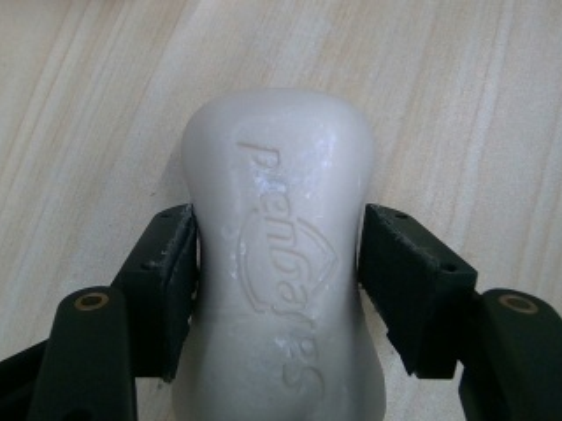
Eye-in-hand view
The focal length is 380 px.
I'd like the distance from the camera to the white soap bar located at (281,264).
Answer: ~7.7 cm
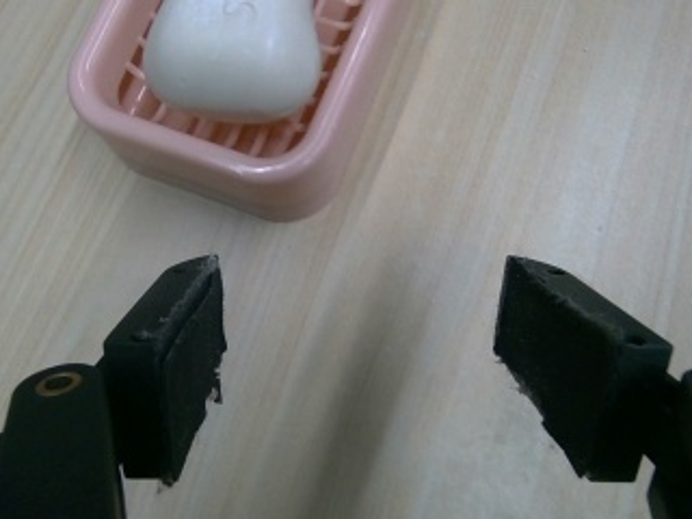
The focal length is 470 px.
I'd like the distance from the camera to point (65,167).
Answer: ~16.4 cm
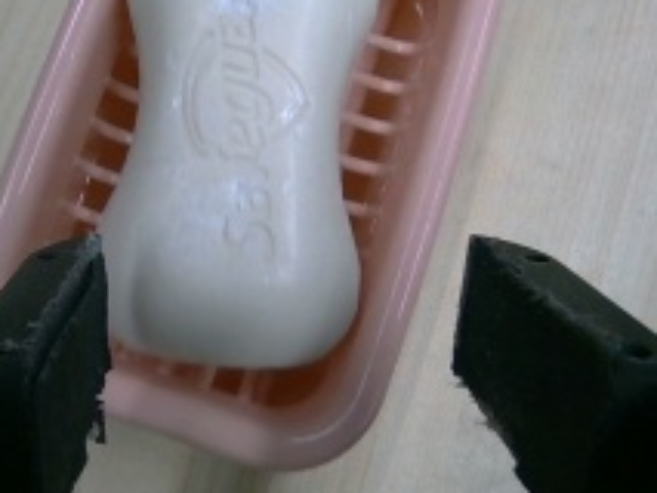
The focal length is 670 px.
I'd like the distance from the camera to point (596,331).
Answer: ~7.7 cm
